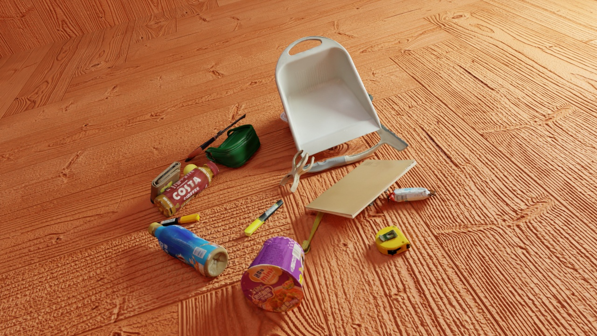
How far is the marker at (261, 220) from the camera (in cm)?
95.5
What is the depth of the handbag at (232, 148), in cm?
116.6
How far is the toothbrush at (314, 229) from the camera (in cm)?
91.4
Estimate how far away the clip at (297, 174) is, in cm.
101.8
